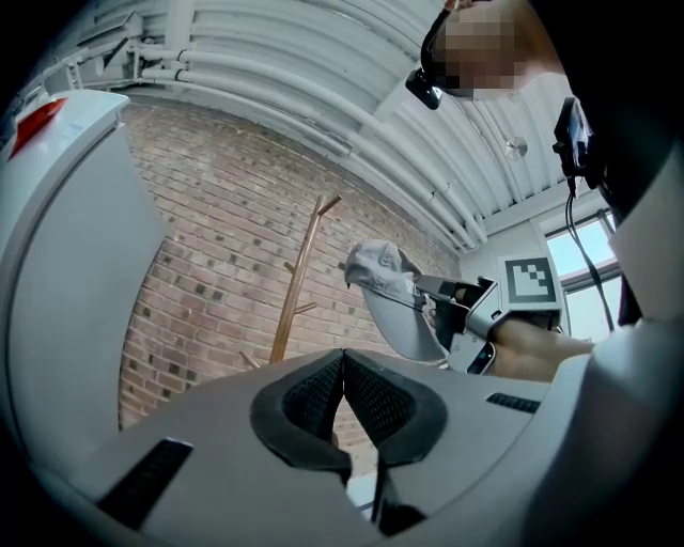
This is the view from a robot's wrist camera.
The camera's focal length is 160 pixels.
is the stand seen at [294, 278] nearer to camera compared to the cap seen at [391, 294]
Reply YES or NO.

NO.

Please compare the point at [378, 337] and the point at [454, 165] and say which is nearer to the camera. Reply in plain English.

The nearer one is the point at [378, 337].

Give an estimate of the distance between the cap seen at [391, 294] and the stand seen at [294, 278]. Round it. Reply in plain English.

That's roughly 0.29m.

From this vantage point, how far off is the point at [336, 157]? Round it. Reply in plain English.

Somewhere near 1.19m.

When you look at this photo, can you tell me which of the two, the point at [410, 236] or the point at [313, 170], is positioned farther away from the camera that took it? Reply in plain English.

I'd go with the point at [410, 236].

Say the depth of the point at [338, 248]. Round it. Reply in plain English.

Estimated at 0.97m.

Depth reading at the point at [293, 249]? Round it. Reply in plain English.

Close to 0.82m.

